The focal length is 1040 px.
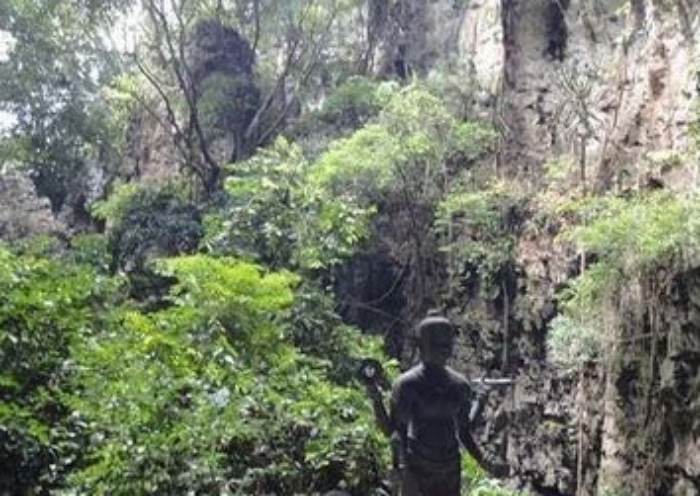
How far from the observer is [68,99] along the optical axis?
2284 centimetres

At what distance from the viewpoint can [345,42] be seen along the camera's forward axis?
22.4 meters

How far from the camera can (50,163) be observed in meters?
23.7

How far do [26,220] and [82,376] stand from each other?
14.3m

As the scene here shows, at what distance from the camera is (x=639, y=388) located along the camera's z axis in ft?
37.7

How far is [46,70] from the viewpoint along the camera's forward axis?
22206 millimetres

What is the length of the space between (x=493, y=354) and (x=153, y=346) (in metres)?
8.29

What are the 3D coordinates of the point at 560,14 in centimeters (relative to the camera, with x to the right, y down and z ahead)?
(335, -372, 1608)

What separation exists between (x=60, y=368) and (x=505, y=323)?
28.9 ft

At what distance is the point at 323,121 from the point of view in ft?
68.8

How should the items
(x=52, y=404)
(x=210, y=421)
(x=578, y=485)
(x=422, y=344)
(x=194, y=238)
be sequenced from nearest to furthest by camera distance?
(x=422, y=344)
(x=210, y=421)
(x=52, y=404)
(x=578, y=485)
(x=194, y=238)

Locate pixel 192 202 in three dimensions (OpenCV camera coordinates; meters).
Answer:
(-2.89, -0.88, 19.76)

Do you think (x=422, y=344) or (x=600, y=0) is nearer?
(x=422, y=344)

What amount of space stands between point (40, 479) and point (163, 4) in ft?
49.1

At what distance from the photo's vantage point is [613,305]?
1186cm

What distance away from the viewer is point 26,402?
8232mm

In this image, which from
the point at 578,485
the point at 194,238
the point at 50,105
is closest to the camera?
the point at 578,485

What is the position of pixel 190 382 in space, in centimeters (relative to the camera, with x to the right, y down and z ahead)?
(-112, 95, 773)

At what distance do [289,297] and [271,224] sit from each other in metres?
4.80

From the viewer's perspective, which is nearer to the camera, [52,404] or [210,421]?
[210,421]

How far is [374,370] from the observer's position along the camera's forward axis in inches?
184

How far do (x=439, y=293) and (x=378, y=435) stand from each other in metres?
10.8

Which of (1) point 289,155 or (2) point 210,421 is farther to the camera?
(1) point 289,155
